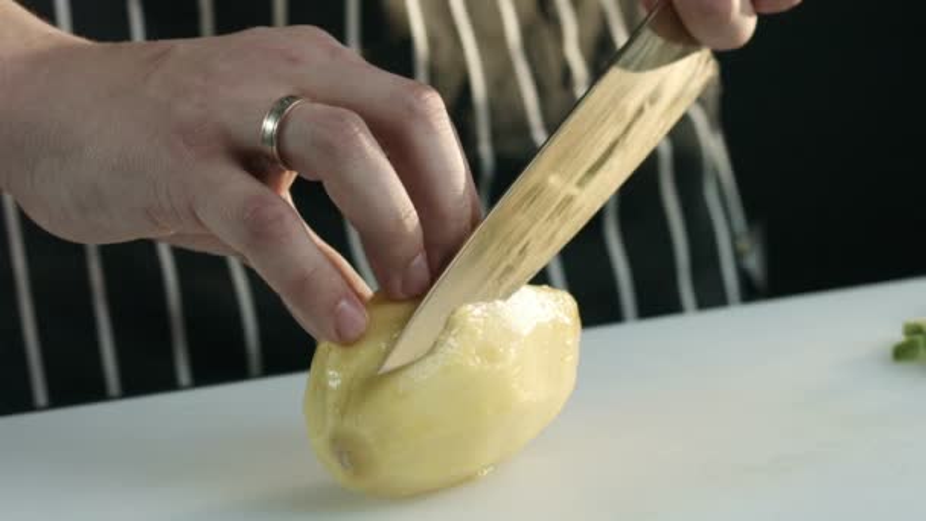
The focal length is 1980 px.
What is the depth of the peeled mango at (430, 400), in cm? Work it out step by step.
Edge pixels: (304, 391), (572, 390)
Physical size ≈ 7.1 cm
Apparent size = √((572 - 304)² + (391 - 390)²) = 268 px
Depth = focal length · physical size / apparent size = 1980 · 7.1 / 268 = 52.5 cm
